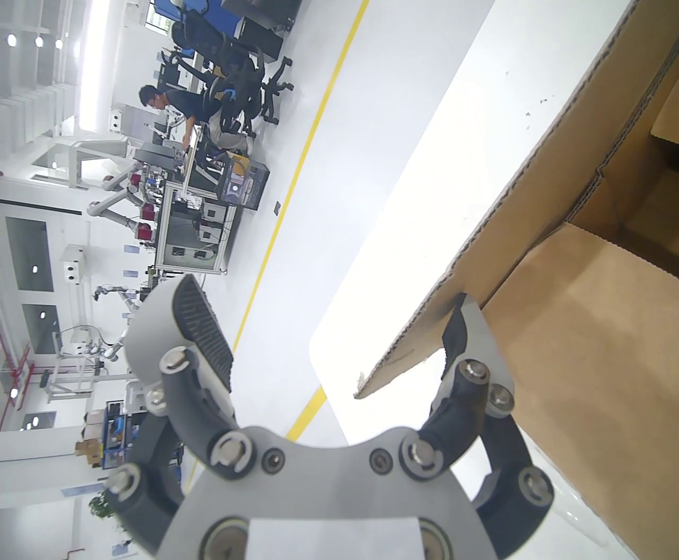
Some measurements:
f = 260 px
Question: For the spot at (216, 334) and the spot at (271, 327), whose distance to the camera is larger?
Answer: the spot at (271, 327)

Question: What's the depth of the spot at (370, 145) in this frame? Roughly is fine.
Answer: About 146 cm.

Question: please estimate depth for the spot at (174, 193)
Roughly is fine.
Answer: It's 298 cm away.

Question: Tell me the distance from the viewpoint to the spot at (221, 97). Roughly is fine.
Answer: Looks like 253 cm.

Question: Along the viewing direction, how far away is the spot at (296, 539)? Roughly is fine.
Answer: It's about 5 cm away.

Question: If you stretched a string from the spot at (296, 539) straight to the spot at (210, 270), how long would it be? Roughly is fine.
Answer: It comes to 395 cm.

Question: Depth to the spot at (210, 270), please. Roughly is fine.
Answer: Looks like 360 cm.

